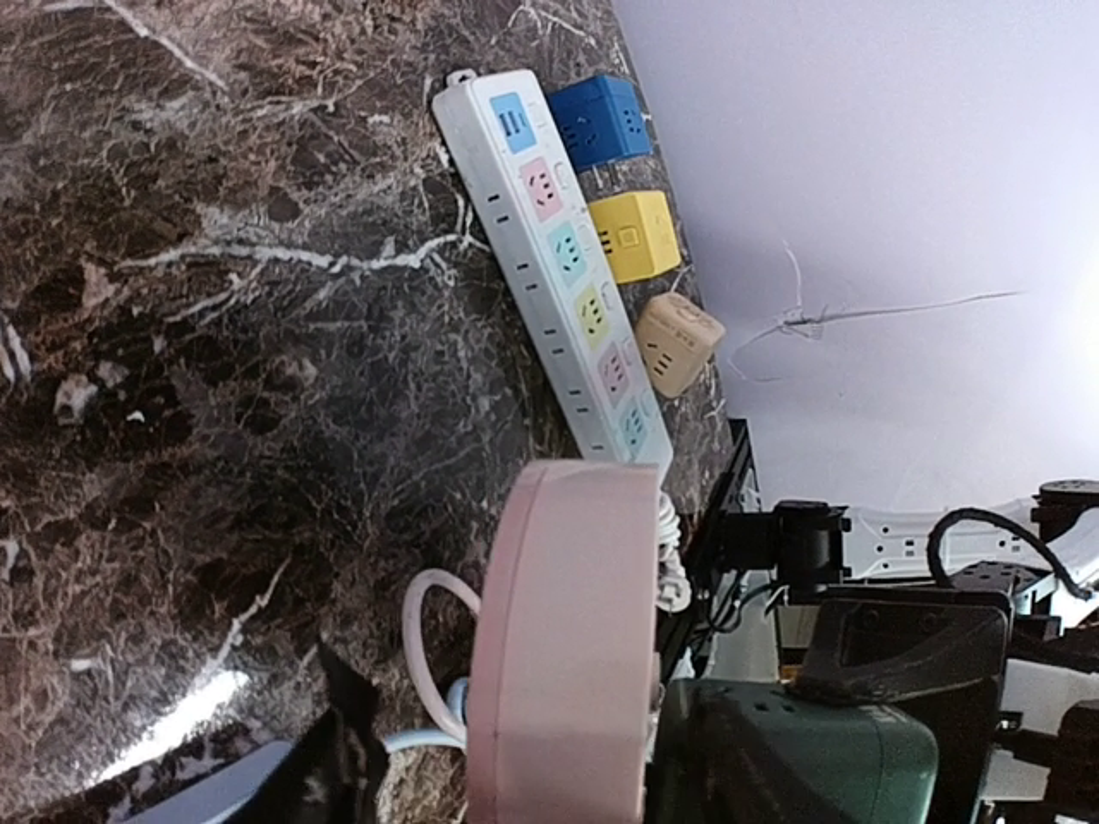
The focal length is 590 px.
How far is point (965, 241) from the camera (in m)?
0.541
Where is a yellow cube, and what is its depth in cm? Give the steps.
Location: (636, 227)
Opposite edges: (625, 194), (649, 277)
Span in pixels = sqrt((649 - 625)**2 + (277 - 194)**2) = 86 px
Real span ~ 5.7 cm
Depth = focal length * real span / span in pixels = 590 * 5.7 / 86 = 39.1 cm
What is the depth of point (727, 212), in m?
0.658
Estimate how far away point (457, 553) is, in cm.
28.3
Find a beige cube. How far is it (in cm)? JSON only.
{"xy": [677, 333], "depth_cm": 41.5}
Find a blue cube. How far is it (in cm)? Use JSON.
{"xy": [596, 112], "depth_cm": 35.4}
